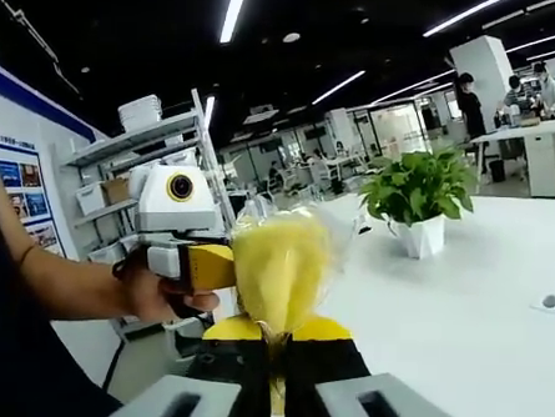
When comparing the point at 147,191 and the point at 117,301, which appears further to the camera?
the point at 117,301

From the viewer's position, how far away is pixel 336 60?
412.2 cm

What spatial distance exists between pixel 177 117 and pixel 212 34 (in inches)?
53.78

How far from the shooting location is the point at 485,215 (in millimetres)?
776

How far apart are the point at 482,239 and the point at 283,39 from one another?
134.84 inches

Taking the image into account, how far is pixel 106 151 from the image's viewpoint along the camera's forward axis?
2.15 meters

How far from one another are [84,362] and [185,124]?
7.507 feet

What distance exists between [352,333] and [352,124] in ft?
18.20

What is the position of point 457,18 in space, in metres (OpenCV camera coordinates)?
(2.610, -2.724, 2.367)

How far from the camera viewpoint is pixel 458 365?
12.28 inches

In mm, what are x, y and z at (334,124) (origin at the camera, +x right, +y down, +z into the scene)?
(1247, -1825, 5422)

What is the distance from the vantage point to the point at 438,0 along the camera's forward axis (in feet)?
7.29

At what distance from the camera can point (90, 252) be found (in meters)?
2.13

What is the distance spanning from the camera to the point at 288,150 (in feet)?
18.98

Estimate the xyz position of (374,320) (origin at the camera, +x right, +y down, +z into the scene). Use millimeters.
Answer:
(223, 260, 541)

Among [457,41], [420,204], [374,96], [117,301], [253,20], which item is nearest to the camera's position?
[117,301]

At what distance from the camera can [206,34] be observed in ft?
8.25

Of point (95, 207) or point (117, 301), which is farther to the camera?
point (95, 207)

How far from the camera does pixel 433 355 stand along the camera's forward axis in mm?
365

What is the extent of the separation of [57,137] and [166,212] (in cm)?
295.8

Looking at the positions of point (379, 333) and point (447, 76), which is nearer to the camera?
point (379, 333)

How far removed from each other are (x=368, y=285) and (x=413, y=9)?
12.677 feet

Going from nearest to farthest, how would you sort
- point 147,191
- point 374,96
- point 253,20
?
point 147,191 → point 253,20 → point 374,96
